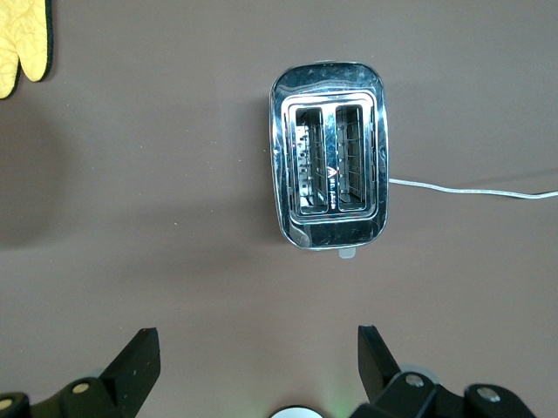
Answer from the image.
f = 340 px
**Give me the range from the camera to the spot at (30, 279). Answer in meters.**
0.661 meters

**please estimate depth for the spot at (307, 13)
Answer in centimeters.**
58.0 centimeters

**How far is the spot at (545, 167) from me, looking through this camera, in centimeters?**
62.5 centimeters

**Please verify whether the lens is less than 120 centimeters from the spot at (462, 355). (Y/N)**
Y

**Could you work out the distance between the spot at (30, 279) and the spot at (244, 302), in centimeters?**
42.5 centimeters

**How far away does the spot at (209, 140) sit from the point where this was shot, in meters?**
0.618 meters

